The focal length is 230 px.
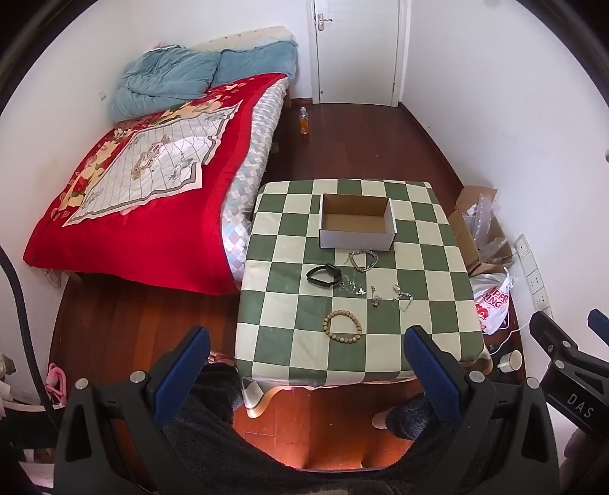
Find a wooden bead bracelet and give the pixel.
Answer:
(343, 328)

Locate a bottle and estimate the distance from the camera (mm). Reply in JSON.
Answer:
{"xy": [303, 121], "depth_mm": 1595}

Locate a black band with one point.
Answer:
[324,275]

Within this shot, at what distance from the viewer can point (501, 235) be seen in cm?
83.8

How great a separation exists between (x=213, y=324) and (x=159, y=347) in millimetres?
300

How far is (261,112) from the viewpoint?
1002 mm

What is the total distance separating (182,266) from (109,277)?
89.6cm

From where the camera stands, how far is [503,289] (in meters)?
0.648

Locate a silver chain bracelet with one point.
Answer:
(364,261)

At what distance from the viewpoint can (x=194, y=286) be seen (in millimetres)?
758

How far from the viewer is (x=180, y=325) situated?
905 mm

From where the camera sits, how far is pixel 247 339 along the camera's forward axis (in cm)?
45.3

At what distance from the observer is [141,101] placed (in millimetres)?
1178

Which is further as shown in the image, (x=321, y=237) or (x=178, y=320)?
(x=178, y=320)

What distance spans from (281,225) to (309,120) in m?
1.684

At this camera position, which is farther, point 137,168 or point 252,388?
point 137,168

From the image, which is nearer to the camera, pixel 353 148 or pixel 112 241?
pixel 112 241

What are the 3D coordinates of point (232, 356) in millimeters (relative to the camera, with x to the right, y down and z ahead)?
(-292, 392, 838)

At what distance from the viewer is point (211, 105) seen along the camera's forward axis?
1162 mm

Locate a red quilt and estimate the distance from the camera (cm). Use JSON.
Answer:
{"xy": [145, 198], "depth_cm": 64.5}

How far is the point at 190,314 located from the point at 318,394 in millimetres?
641

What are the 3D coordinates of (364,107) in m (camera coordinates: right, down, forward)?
(0.602, -1.550, 1.985)
